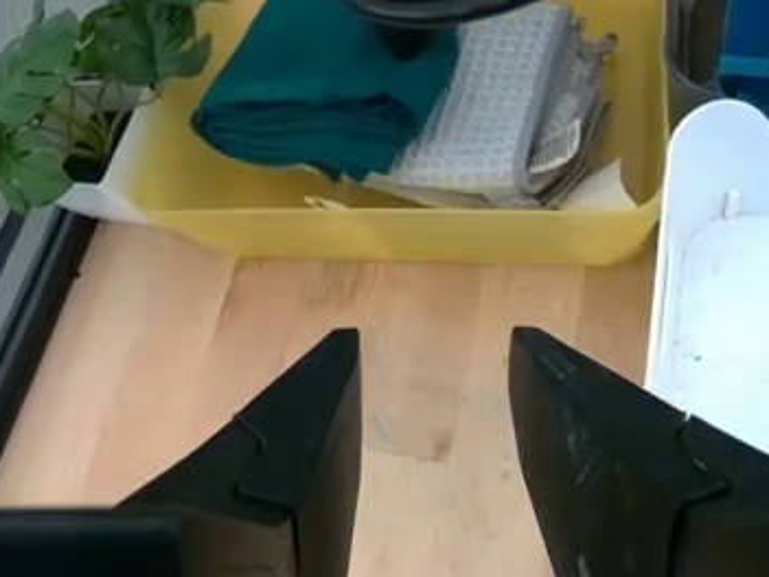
If the camera rolled a half turn around its lens axis, which side of the image would the grey cloth seen at (500, 102) be on, right or left?
A) left
B) right
A
If the image were mirrored left to right before planning, on which side, left or right, would the grey cloth seen at (500, 102) appear?
A) left
B) right
A
